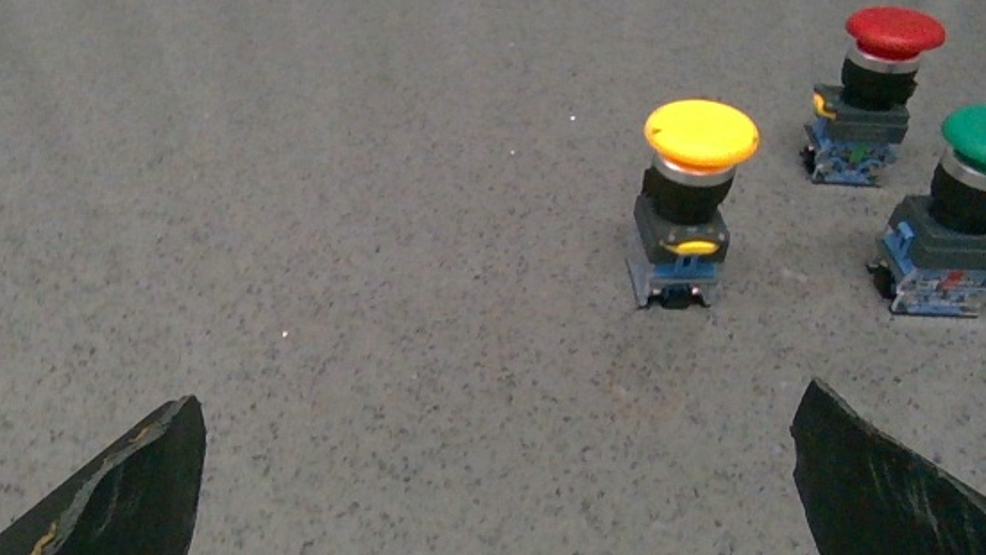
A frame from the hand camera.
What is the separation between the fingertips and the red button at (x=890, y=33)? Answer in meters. roughly 0.303 meters
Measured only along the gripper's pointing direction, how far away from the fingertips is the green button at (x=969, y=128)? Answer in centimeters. Around 15.5 centimeters to go.
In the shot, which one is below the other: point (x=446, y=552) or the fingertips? In the shot, point (x=446, y=552) is below the fingertips.
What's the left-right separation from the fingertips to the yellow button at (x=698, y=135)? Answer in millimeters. Looks like 88 millimeters to the right.
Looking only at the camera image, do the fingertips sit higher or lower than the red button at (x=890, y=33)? In the camera image, the fingertips appear lower than the red button at (x=890, y=33).
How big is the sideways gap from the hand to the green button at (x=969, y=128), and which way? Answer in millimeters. It's 179 millimeters to the right.
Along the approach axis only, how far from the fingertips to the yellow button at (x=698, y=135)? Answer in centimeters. Something like 16.0 centimeters.
